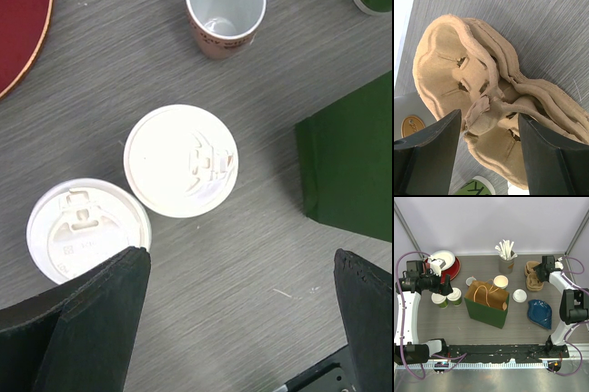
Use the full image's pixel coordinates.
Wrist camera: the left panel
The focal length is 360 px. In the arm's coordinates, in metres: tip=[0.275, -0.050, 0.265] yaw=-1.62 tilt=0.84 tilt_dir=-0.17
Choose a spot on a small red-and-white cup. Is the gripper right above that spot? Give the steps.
Small red-and-white cup: pixel (226, 17)
Where the gripper would land: (210, 216)
Offset right in the picture ≈ 0.017 m
Offset up in the picture ≈ 0.211 m
Picture right, in the arm's axes = (cos(yaw), sin(yaw)) = (cos(-1.62), sin(-1.62)) = (-0.049, -0.999)
Picture up, in the arm's axes = (-sin(yaw), cos(yaw)) = (0.999, -0.049)
Move = offset right × picture right + offset up × picture up = 0.017 × (-0.049, -0.999) + 0.211 × (0.999, -0.049) = (0.210, -0.027) m
Goal = tip + move = (0.275, -0.050) + (0.210, -0.027) = (0.485, -0.077) m
Distance to move = √(0.210² + (-0.027)²) = 0.212 m
Lined up (within 0.02 m)? 0.212 ≥ 0.02, so no
